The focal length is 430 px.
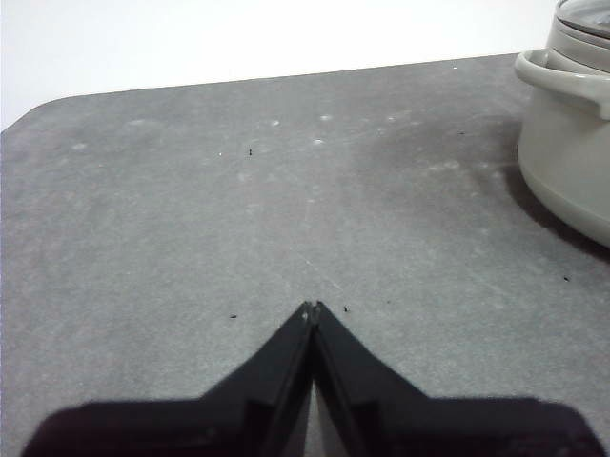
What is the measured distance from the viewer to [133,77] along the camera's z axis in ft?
2.299

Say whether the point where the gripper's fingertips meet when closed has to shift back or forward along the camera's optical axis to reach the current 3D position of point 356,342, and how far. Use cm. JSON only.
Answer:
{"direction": "back", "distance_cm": 3.3}

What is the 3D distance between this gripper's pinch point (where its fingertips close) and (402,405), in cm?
7.8

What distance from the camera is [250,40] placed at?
68.6cm

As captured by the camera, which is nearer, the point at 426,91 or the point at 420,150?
the point at 420,150

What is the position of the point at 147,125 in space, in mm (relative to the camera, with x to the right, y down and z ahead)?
(-219, -138, 577)

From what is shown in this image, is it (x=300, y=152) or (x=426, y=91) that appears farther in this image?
(x=426, y=91)

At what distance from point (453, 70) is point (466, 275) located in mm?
473

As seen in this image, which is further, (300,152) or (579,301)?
(300,152)

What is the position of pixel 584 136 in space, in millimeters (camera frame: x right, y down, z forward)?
(171, -58, 273)

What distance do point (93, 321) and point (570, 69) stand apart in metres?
0.350

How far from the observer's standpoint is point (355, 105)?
0.580 meters

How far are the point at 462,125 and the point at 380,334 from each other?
0.328m

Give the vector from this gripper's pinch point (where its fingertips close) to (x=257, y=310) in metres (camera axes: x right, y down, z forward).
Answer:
(-0.036, 0.028, 0.155)

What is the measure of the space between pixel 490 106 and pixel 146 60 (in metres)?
0.518

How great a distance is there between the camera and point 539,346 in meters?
0.249

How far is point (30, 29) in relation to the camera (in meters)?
0.647

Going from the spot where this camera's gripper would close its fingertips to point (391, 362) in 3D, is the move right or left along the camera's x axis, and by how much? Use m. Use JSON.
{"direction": "right", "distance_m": 0.045}

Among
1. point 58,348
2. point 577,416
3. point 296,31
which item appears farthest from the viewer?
point 296,31

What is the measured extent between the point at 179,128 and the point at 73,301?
1.025 ft

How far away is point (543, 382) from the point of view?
23.1 centimetres

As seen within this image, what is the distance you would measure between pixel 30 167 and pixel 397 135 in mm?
420

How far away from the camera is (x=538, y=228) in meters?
0.336

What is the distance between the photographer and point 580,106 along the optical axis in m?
0.264

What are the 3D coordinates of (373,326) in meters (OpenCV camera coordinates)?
(0.038, 0.061, 0.270)

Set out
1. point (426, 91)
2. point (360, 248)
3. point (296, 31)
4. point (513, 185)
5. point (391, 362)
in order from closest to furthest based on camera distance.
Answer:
point (391, 362) < point (360, 248) < point (513, 185) < point (426, 91) < point (296, 31)

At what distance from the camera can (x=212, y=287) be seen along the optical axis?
0.309 m
